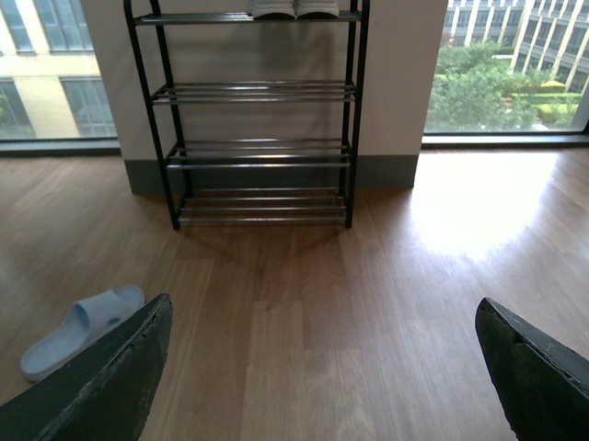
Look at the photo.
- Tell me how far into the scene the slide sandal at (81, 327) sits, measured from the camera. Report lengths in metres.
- 0.713 m
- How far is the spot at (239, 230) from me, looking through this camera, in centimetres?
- 102.3 cm
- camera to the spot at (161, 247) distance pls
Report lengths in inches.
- 37.6 in
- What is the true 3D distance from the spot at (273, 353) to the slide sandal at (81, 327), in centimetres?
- 38.3 cm
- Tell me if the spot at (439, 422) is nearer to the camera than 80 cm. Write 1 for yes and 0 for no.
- 1
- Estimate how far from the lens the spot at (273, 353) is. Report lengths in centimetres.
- 68.0 cm
